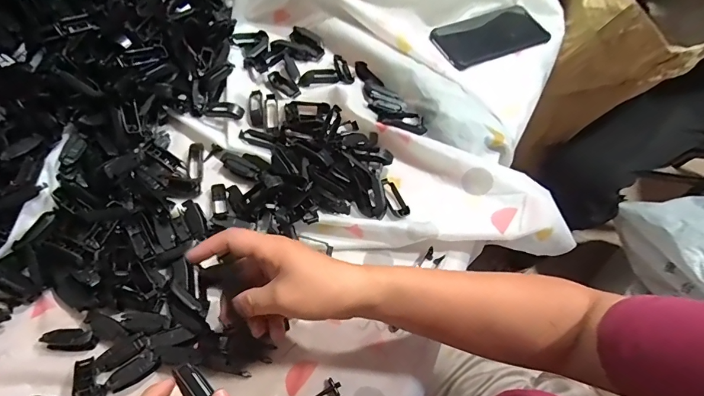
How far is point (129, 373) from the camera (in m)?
0.371
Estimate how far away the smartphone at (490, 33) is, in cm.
55.1
